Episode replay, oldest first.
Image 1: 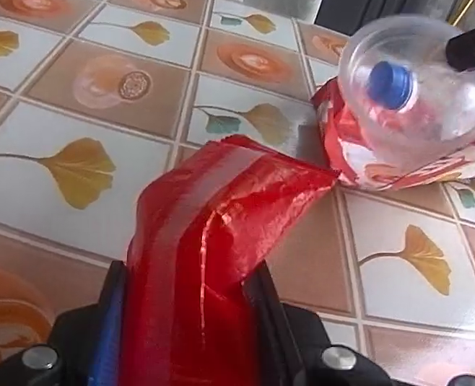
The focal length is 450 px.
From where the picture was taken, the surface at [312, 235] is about 9 inches away.
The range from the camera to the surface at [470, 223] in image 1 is 12 inches.
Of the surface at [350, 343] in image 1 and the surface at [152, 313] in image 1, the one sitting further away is the surface at [350, 343] in image 1.
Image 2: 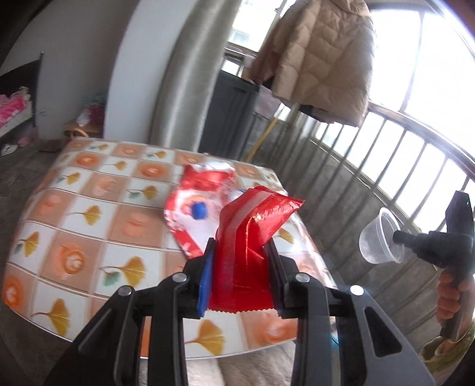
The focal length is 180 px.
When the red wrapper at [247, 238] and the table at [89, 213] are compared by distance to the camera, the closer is the red wrapper.
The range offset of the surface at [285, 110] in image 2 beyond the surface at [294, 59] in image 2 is 34 inches.
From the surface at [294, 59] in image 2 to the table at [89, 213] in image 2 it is 39 inches.
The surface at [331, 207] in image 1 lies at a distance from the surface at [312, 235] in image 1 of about 1 inch.
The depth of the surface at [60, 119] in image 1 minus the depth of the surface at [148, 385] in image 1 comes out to 5 inches.
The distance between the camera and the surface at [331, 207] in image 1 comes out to 10 inches.
